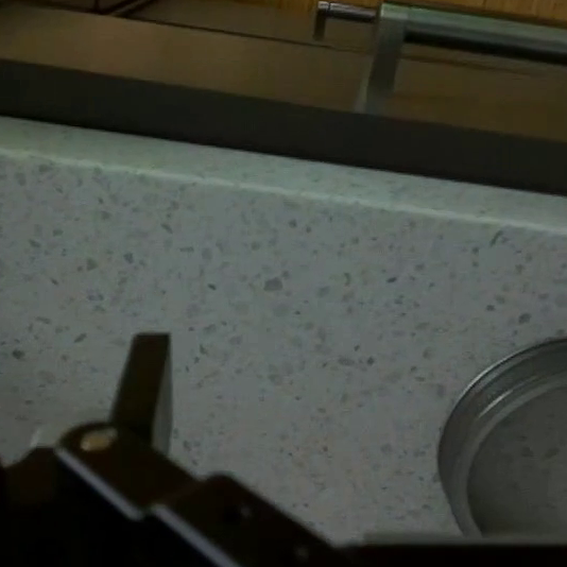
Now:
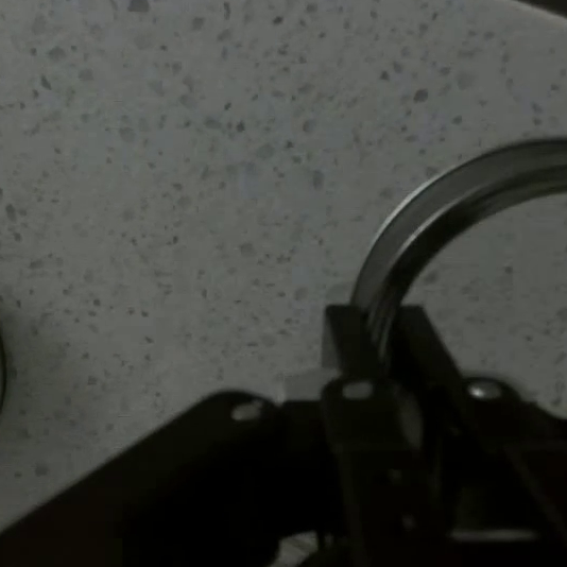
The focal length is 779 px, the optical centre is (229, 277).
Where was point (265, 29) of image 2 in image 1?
[382, 287]
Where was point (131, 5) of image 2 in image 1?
[266, 286]
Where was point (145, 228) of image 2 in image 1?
[299, 444]
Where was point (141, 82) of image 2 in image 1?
[282, 339]
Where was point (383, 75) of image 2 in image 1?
[489, 307]
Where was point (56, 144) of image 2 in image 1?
[218, 393]
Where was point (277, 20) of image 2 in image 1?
[391, 280]
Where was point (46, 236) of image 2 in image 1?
[218, 458]
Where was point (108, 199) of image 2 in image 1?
[266, 426]
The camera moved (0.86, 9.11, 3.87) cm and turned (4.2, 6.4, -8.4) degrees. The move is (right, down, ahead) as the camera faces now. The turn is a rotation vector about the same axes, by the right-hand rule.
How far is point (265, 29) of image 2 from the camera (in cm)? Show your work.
Match in image 1: (382, 287)
Lens distortion: small
Corrected for the turn = (382, 287) rotated by (-4.2, -6.4, 8.4) degrees = (287, 359)
Shift in y = 359 − 29 = 330 px
Pixels from centre = 359 − 277 = 82 px
Depth = (focal length × move down − pixels from centre × move ahead) / shift = (779 × 9.11 − 82 × 3.87) / 330 = (7096.69 − 317.34) / 330 = 6779.35 / 330 = 20.5 cm
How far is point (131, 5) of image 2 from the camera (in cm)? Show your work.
Match in image 1: (266, 286)
Lens distortion: small
Corrected for the turn = (266, 286) rotated by (-4.2, -6.4, 8.4) degrees = (173, 342)
Shift in y = 342 − 5 = 337 px
Pixels from centre = 342 − 277 = 65 px
Depth = (focal length × move down − pixels from centre × move ahead) / shift = (779 × 9.11 − 65 × 3.87) / 337 = (7096.69 − 251.55) / 337 = 6845.14 / 337 = 20.3 cm
